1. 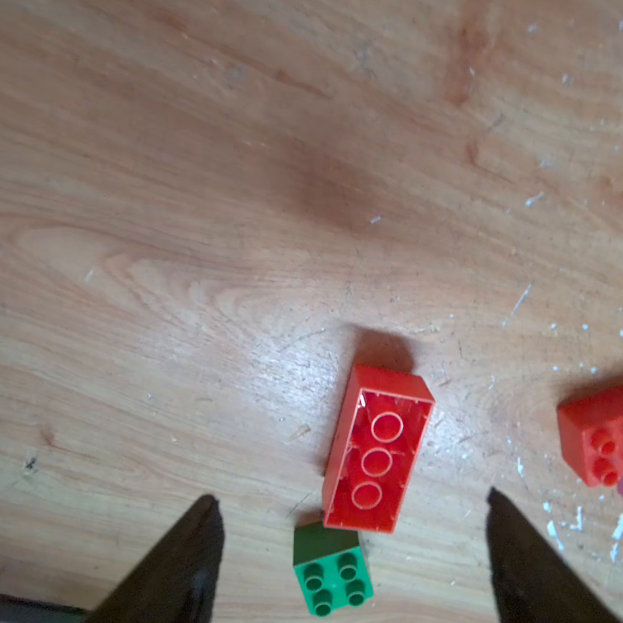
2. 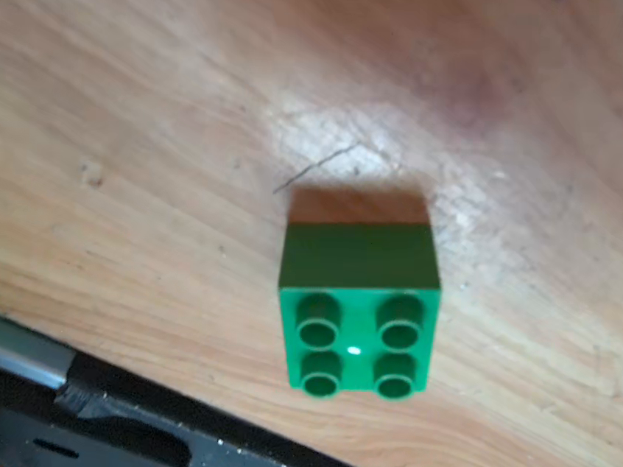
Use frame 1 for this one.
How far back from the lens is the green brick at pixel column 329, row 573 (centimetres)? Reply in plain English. The depth of the green brick at pixel column 329, row 573 is 17.3cm.
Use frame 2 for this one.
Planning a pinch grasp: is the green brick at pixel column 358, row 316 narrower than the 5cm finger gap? Yes.
